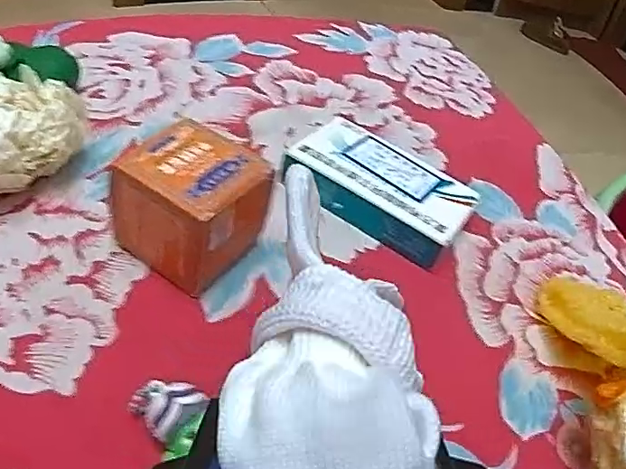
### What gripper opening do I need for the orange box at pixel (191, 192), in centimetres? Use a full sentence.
The real-world width of the orange box at pixel (191, 192) is close to 6.3 cm.

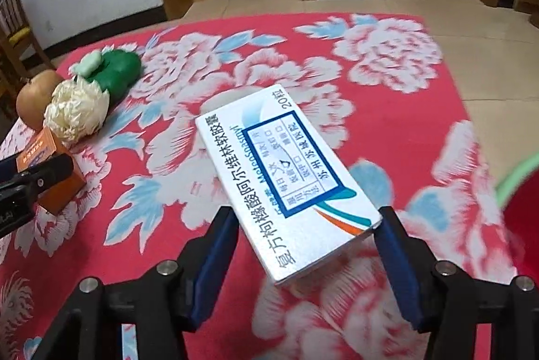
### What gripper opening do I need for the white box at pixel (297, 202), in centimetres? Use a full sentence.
The real-world width of the white box at pixel (297, 202) is close to 4.8 cm.

